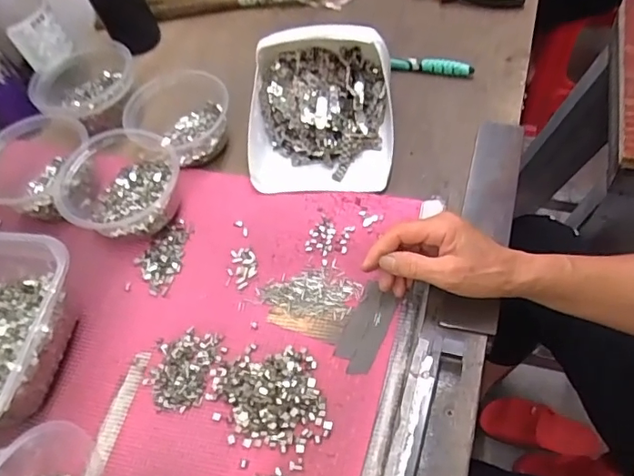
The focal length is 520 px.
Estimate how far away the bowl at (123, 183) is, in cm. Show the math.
Endpoints: (52, 184), (178, 184)
Actual size ~ 12.6 cm
Size in the image = 178 - 52 = 126 px
Distance = focal length * actual size / size in the image = 520 * 12.6 / 126 = 52.0 cm
